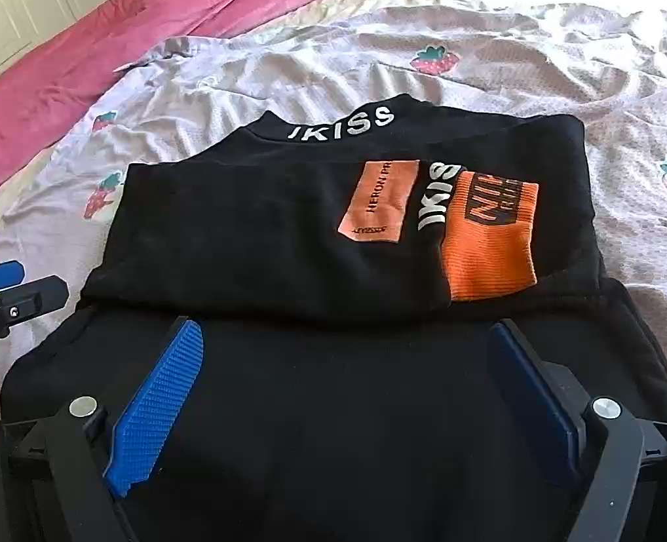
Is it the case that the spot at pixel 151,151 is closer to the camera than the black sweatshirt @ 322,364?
Nope.
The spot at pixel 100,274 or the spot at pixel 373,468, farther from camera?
spot at pixel 100,274
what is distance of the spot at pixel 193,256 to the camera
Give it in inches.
10.4
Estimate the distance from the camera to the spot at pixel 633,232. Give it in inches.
7.8
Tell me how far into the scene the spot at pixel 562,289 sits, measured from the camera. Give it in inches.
7.2
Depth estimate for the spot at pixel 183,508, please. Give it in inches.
6.4
